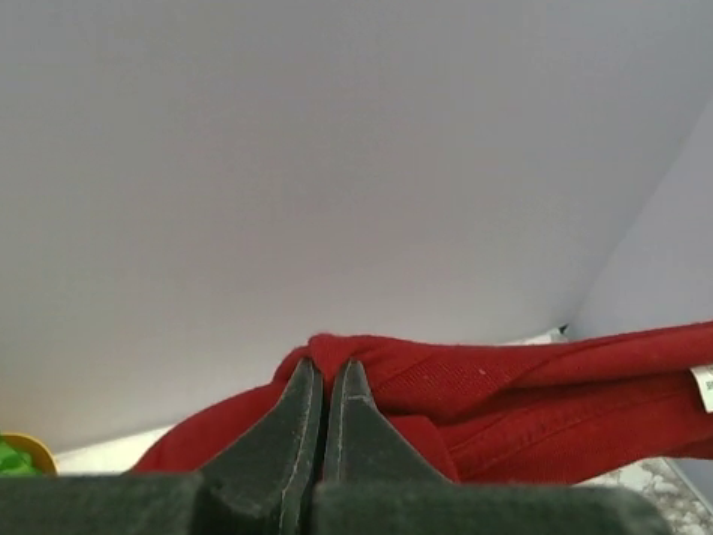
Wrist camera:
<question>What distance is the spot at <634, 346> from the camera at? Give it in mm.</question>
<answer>173 mm.</answer>
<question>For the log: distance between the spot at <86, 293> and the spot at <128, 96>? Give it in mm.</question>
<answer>204 mm.</answer>
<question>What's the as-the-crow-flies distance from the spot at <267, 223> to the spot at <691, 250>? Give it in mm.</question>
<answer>614 mm.</answer>
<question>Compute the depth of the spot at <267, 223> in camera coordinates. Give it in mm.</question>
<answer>590 mm.</answer>
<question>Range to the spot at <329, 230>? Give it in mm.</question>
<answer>635 mm.</answer>
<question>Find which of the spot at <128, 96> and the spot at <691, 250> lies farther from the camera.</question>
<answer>The spot at <691, 250>.</answer>
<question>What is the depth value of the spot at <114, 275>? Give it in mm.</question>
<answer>552 mm.</answer>
